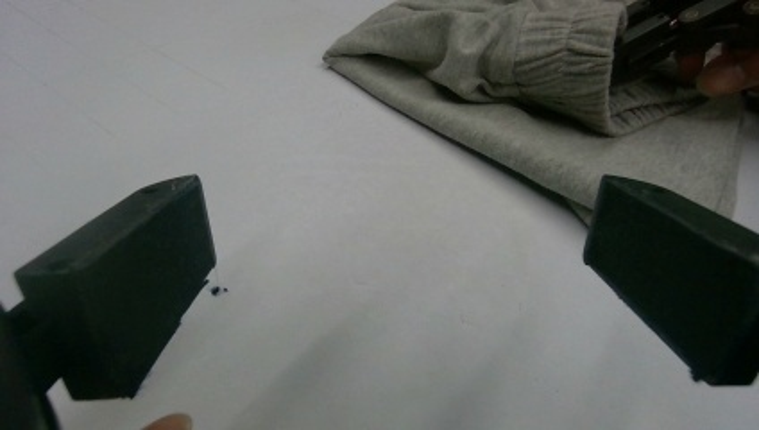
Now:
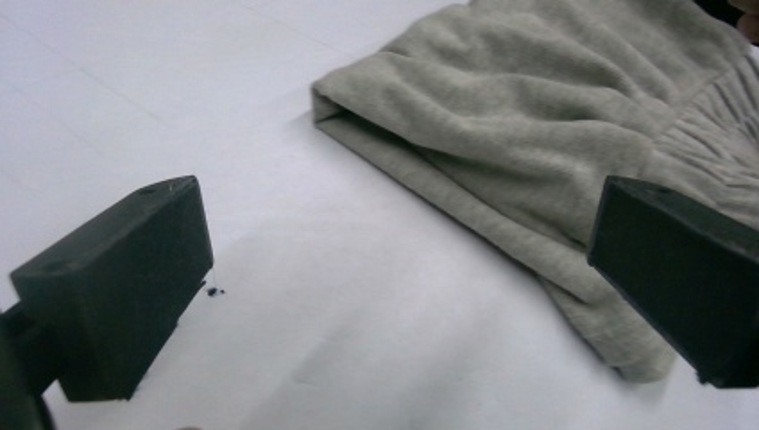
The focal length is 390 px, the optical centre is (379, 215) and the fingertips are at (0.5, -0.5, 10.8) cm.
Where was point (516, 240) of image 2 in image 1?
[549, 171]
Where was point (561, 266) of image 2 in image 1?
[591, 190]
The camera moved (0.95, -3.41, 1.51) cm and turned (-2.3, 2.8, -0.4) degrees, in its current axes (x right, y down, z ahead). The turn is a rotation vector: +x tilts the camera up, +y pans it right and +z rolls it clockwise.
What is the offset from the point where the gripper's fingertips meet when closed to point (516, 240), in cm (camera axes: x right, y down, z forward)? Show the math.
In image 1: (549, 171)
Lens distortion: small
Without the rotation = (549, 171) rotated by (2.3, -2.8, 0.4) degrees = (528, 157)
Parallax in y = 157 - 240 = -83 px
Pixels from centre = 157 - 215 = -58 px
Depth = (focal length * move down - pixels from centre * move ahead) / parallax = (390 * (-3.41) - (-58) * 1.51) / (-83) = (-1329.9 - (-87.58)) / (-83) = -1242.32 / (-83) = 15.0 cm
Right of the camera = (x - centre x) * depth / focal length = (516 - 379) * 15.0 / 390 = 5.3 cm
Down from the camera = (y - centre y) * depth / focal length = (240 - 215) * 15.0 / 390 = 1.0 cm
From the fingertips = (right, down, depth) - fingertips = (5.3, 1.0, 15.0) - (0.5, -0.5, 10.8) = (4.8, 1.5, 4.2) cm
Between the fingers? no
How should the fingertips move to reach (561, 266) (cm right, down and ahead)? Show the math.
In image 1: (591, 190)
Lens distortion: small
Without the rotation = (591, 190) rotated by (2.3, -2.8, 0.4) degrees = (568, 176)
Parallax in y = 176 - 266 = -90 px
Pixels from centre = 176 - 215 = -39 px
Depth = (focal length * move down - pixels from centre * move ahead) / parallax = (390 * (-3.41) - (-39) * 1.51) / (-90) = (-1329.9 - (-58.89)) / (-90) = -1271.01 / (-90) = 14.1 cm
Right of the camera = (x - centre x) * depth / focal length = (561 - 379) * 14.1 / 390 = 6.6 cm
Down from the camera = (y - centre y) * depth / focal length = (266 - 215) * 14.1 / 390 = 1.8 cm
From the fingertips = (right, down, depth) - fingertips = (6.6, 1.8, 14.1) - (0.5, -0.5, 10.8) = (6.1, 2.3, 3.3) cm
Between the fingers? no
